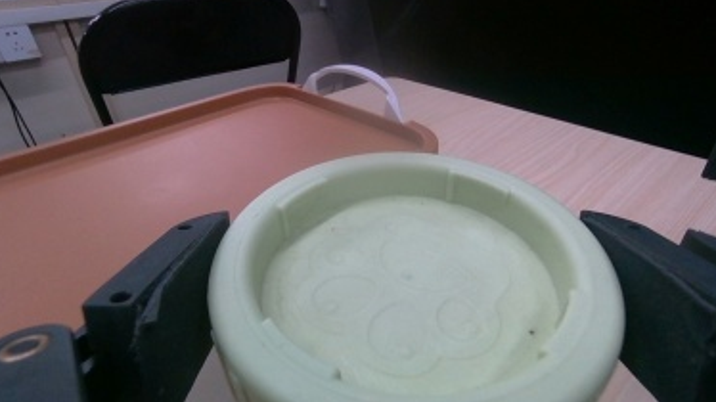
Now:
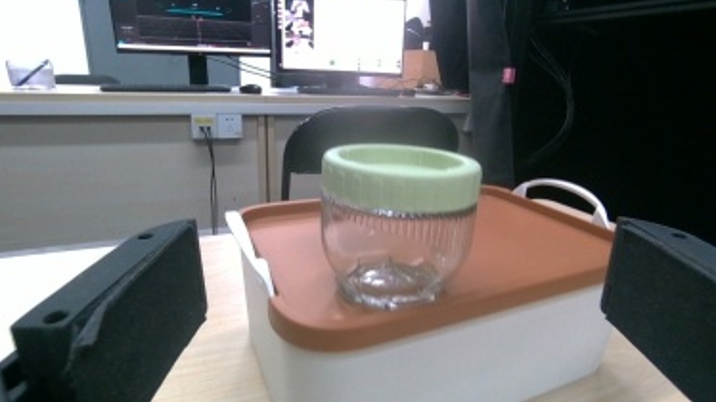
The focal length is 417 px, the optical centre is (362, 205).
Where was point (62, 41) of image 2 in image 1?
out of view
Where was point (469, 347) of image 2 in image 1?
hidden
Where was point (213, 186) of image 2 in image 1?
[22, 126]
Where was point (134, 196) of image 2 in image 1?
out of view
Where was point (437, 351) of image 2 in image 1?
hidden
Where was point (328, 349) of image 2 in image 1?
out of view
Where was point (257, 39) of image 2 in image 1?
out of view
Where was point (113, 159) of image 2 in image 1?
out of view
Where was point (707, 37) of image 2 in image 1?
out of view
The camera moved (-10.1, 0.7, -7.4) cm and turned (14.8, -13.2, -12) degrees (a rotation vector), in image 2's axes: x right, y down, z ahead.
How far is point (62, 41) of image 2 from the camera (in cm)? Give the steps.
Match in image 1: out of view, so can't triangulate
Estimated depth ≈ 352.7 cm
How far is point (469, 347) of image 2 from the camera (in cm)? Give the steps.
Match in image 1: hidden, so can't triangulate
Estimated depth ≈ 22.4 cm
